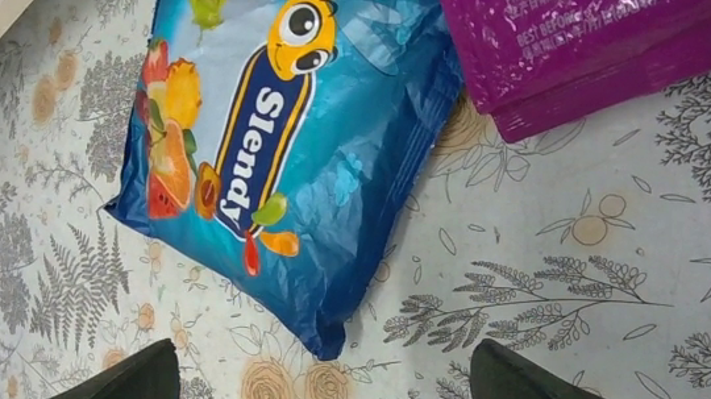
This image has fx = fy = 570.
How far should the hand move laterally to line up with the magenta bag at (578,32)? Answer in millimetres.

66 millimetres to the right

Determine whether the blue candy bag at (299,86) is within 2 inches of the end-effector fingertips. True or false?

false

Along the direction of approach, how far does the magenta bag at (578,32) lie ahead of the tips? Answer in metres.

0.062 metres

